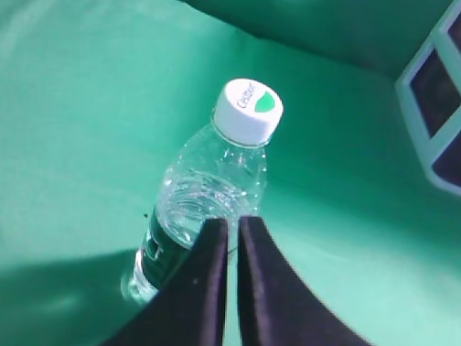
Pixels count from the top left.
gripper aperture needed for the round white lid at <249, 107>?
Roughly 3.2cm.
